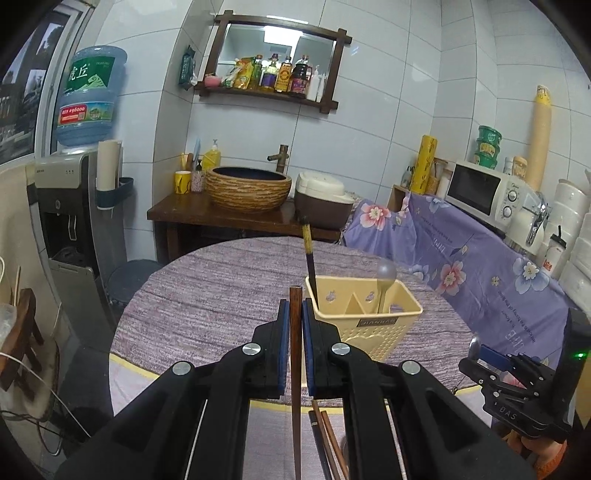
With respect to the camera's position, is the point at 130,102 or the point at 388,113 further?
the point at 388,113

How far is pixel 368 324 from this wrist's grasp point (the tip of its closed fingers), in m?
0.135

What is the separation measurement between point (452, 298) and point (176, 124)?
1426 millimetres

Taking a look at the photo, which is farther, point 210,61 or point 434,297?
point 210,61

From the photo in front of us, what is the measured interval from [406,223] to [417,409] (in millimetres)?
1089

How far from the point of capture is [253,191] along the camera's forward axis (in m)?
0.816

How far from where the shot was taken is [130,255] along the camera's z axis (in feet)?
2.848

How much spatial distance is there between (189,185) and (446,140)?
149.7 cm

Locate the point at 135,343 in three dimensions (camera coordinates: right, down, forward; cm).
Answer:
(-25.3, 15.1, 26.7)

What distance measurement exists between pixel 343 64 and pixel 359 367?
4.659 ft

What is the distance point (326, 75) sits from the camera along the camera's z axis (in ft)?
3.212

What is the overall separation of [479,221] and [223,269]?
1.055 metres

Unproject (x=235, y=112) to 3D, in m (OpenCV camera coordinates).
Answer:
(-0.324, -0.717, 1.020)

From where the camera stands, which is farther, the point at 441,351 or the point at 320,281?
the point at 441,351

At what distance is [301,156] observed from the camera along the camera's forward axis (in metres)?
1.189

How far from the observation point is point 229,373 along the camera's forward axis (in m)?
0.061

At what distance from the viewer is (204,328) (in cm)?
34.3

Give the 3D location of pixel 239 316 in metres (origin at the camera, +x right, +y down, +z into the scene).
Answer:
(-0.103, 0.125, 0.387)

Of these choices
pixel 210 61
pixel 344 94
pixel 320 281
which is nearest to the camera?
pixel 320 281

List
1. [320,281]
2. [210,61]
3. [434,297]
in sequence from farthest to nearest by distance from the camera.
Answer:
[210,61] → [434,297] → [320,281]

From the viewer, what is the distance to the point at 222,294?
0.430 meters

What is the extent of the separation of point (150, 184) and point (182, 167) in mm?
345

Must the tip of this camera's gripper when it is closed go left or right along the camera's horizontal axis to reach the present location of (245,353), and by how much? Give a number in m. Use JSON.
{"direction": "left", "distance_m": 0.018}

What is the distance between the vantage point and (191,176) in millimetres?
1001

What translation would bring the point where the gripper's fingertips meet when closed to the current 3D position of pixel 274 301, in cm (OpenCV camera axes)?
(-4.2, 7.3, 31.4)

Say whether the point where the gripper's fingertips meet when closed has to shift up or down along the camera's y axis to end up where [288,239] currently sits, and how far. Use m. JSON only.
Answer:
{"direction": "up", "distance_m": 0.061}

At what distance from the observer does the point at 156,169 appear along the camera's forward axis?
0.759m
